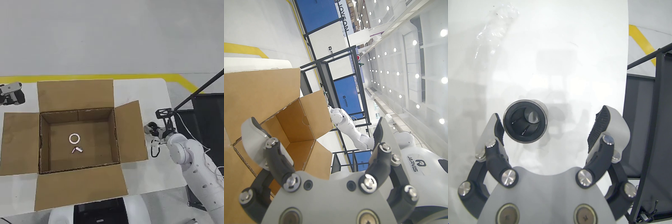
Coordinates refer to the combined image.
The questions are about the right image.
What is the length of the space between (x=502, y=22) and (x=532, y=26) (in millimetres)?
55

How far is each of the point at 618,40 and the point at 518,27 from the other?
0.18 metres

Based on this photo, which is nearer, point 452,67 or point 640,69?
point 452,67

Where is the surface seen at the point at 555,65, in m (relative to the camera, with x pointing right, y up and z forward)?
(-0.008, 0.082, 0.172)

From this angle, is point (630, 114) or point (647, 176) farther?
point (630, 114)

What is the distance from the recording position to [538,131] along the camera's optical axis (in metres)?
0.12

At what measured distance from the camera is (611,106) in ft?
0.62

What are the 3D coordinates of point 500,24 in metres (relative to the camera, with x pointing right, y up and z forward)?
(-0.105, 0.157, 0.157)

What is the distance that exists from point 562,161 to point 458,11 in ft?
1.15

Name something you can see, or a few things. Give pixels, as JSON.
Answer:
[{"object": "black cylinder", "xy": [525, 120]}]

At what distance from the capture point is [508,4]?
15.4 cm

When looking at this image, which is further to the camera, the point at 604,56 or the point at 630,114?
the point at 630,114

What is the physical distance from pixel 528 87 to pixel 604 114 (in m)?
0.13

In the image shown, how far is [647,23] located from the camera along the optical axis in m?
0.79

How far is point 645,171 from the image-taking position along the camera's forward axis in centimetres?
42.9

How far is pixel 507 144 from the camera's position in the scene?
184 millimetres

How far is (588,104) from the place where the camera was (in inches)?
7.28

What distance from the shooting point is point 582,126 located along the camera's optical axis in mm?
189
